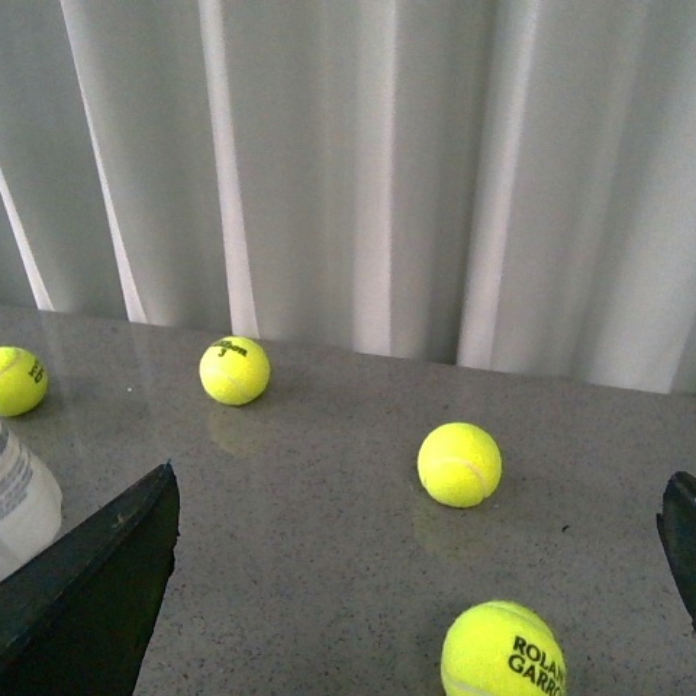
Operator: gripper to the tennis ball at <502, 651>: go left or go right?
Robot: right
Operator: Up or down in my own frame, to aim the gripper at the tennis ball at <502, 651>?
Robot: down
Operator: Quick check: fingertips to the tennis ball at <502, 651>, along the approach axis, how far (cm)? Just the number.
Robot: 10.5
